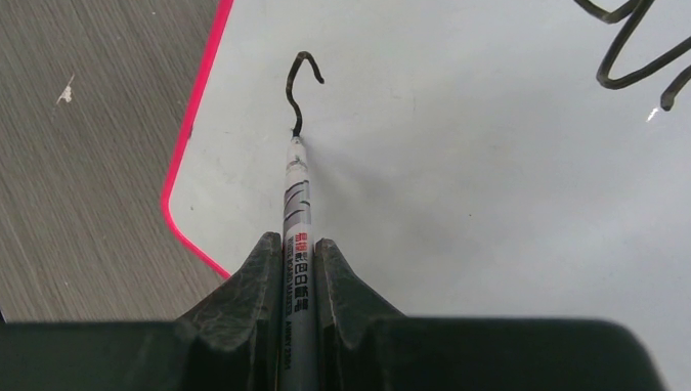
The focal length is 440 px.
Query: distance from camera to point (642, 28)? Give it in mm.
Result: 129 millimetres.
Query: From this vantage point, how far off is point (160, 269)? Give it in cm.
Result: I'd say 28.4 centimetres.
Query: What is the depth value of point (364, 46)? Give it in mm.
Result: It's roughly 163 millimetres from the lens.
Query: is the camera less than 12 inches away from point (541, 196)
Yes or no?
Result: yes
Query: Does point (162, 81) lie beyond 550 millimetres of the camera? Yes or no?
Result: no
